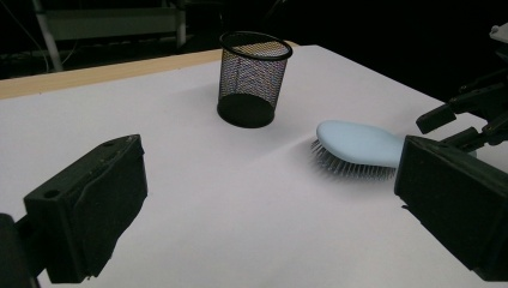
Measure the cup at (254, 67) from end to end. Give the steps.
True size ~ 12.8 cm
Opposite edges: (252, 128), (256, 33)
Size in pixels = sqrt((256 - 252)**2 + (128 - 33)**2) = 95 px
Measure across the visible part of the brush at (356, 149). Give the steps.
True size ~ 6.7 cm
Opposite edges: (351, 176), (361, 123)
Size in pixels = sqrt((361 - 351)**2 + (176 - 123)**2) = 54 px
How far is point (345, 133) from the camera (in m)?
0.301
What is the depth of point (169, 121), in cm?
33.1
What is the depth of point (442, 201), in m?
0.074
